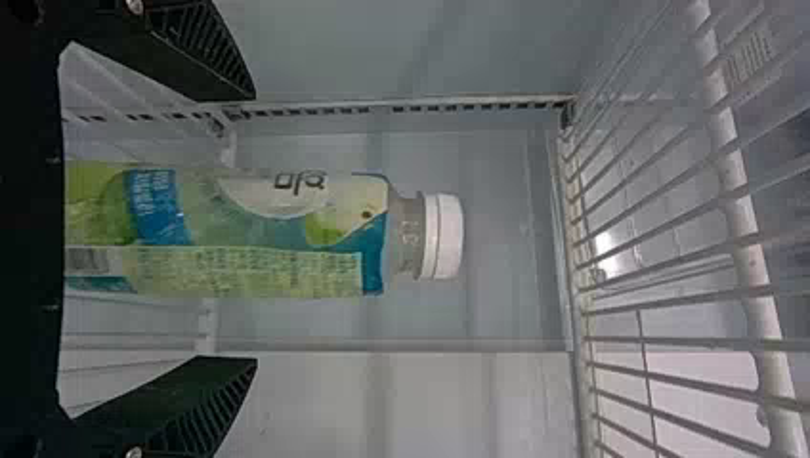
1. If you number the objects in this photo along a horizontal line so that the white cap @ (442,205) gets a smaller number than the bottle @ (184,233), do you start counting from the left or right?
A: right
B: left
A
2. Which edge of the image, left or right, should be trimmed inward to remove the white cap @ (442,205) while keeping the bottle @ (184,233)?
A: right
B: left
A
